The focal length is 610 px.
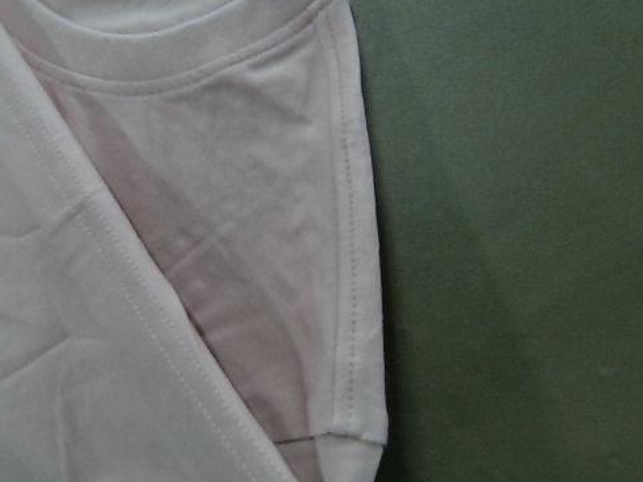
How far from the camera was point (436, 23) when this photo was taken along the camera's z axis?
192 mm

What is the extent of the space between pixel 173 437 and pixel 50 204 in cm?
8.9

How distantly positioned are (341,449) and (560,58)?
13.1 cm

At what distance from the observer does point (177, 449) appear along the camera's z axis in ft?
0.619

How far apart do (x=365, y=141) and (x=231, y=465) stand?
0.106m

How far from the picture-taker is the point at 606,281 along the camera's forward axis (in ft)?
0.589

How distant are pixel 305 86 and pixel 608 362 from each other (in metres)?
0.123

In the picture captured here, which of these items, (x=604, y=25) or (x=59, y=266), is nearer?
(x=604, y=25)

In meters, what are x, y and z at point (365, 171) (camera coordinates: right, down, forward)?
(0.014, -0.022, 0.193)

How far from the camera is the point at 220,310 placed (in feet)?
0.651

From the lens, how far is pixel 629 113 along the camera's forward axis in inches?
7.15

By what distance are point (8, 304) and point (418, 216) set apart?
14.5cm

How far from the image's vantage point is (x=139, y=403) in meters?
0.195

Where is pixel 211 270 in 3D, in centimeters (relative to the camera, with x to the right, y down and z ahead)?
(-3.6, 1.0, 20.0)

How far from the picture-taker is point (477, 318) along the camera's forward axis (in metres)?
0.185

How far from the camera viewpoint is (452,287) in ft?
0.612

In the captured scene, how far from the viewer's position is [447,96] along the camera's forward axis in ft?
0.623

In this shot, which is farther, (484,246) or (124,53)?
(124,53)

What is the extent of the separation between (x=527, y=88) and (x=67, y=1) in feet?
0.528

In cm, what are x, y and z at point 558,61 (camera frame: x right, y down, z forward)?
(7.0, -5.4, 18.6)
